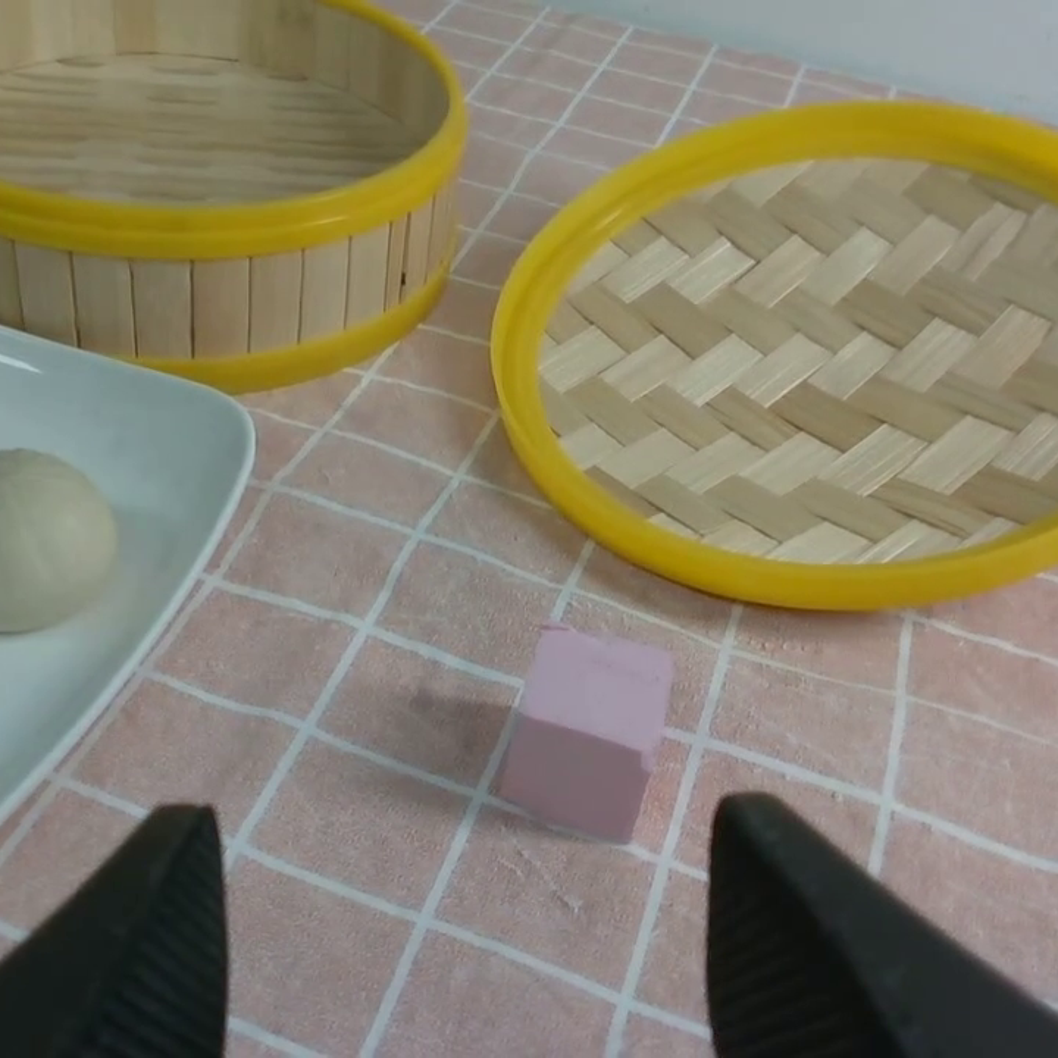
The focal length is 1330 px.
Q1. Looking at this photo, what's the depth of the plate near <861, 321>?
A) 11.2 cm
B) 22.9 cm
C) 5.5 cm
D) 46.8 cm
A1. D

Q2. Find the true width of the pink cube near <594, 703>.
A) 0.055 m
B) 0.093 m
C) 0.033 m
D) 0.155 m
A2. C

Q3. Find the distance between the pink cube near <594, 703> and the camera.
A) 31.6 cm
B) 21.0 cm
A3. A

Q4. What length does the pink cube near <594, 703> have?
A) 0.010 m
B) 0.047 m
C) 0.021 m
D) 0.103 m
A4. B

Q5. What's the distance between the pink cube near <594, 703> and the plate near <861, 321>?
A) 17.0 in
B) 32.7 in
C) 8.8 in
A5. C

